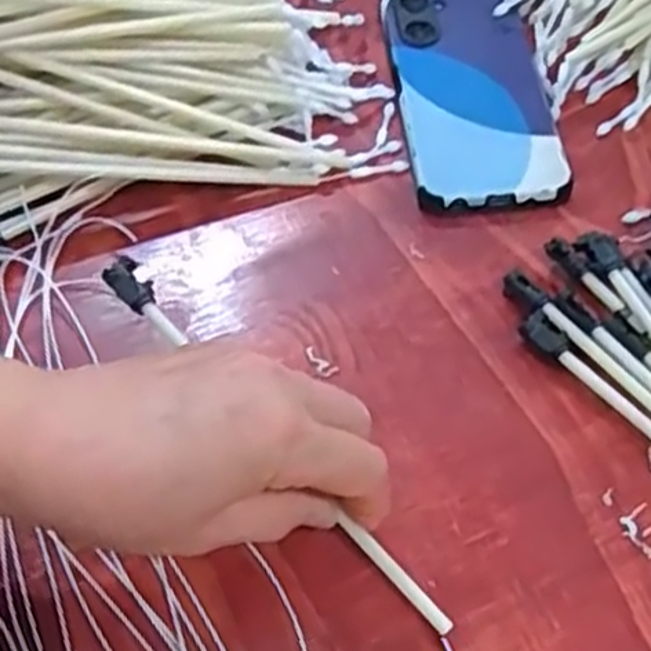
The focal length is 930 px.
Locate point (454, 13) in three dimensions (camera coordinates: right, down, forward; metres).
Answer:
(0.075, -0.178, 0.545)

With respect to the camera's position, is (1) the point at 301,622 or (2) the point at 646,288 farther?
(2) the point at 646,288

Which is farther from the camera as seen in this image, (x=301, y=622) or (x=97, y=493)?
(x=301, y=622)

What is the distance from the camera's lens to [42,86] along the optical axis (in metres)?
0.46

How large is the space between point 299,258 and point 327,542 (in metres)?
0.15

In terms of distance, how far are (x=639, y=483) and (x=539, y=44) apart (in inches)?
10.23

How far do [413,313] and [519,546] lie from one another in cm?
12.2

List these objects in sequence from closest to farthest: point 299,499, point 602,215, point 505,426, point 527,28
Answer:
point 299,499, point 505,426, point 602,215, point 527,28

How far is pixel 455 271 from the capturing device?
0.45 m

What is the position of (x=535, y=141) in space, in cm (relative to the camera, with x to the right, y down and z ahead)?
(10.8, -9.4, 48.0)

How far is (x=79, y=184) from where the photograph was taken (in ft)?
1.51

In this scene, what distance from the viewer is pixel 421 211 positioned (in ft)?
1.53

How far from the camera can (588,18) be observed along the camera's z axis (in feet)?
1.68

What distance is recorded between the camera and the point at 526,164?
0.47m

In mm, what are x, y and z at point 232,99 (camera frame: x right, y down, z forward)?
(-47, -114, 487)

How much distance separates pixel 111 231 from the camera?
46.0cm

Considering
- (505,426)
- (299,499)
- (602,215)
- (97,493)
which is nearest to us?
(97,493)

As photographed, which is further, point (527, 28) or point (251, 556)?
point (527, 28)

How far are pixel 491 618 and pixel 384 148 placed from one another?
9.97 inches

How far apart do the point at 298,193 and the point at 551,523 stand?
0.21m

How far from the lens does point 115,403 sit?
0.30 m

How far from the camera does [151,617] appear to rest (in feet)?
1.16

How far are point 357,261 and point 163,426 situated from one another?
18.3 cm
